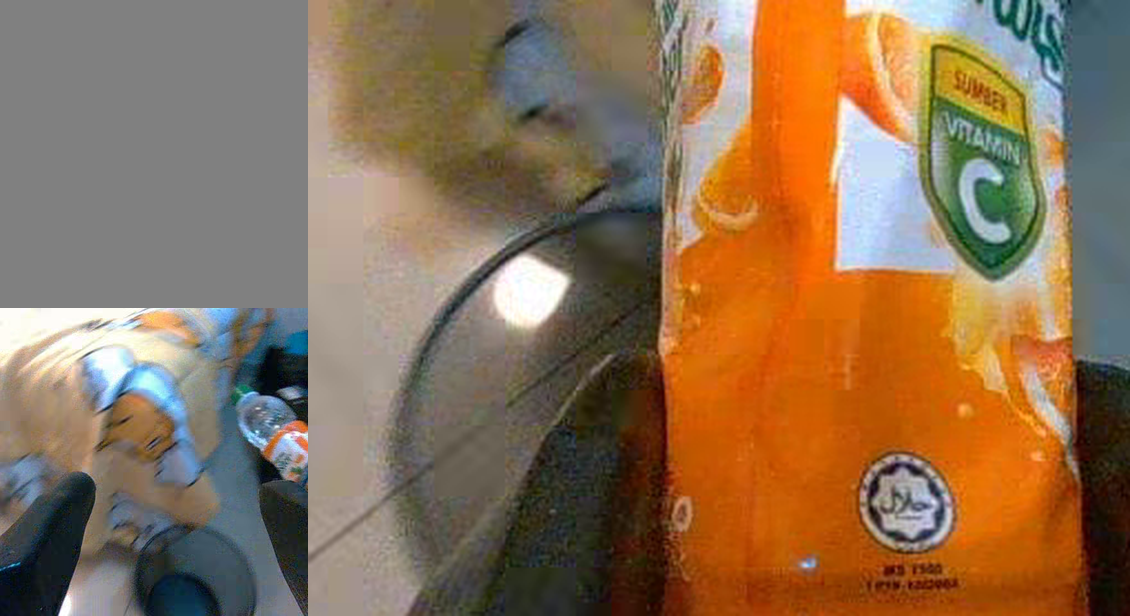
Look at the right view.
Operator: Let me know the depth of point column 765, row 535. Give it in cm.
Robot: 7.5 centimeters
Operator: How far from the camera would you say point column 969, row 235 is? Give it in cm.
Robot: 7.9 centimeters
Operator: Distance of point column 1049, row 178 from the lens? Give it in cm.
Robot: 8.6 centimeters
